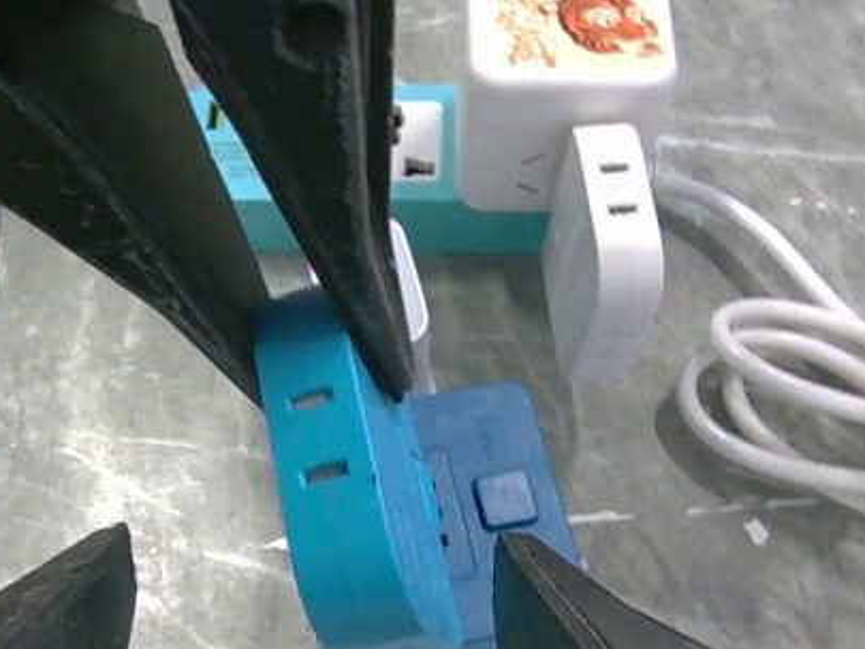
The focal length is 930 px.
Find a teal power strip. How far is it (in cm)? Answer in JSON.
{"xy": [449, 229], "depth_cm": 32.0}
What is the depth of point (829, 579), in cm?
27.9
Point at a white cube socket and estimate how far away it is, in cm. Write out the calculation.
Position in the image: (569, 16)
Edges: (466, 74), (675, 74)
Size in the image = 675 - 466 = 209 px
True size ~ 5.5 cm
Depth = focal length * true size / size in the image = 930 * 5.5 / 209 = 24.5 cm
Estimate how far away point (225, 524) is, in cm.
30.3
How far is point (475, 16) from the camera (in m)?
0.255
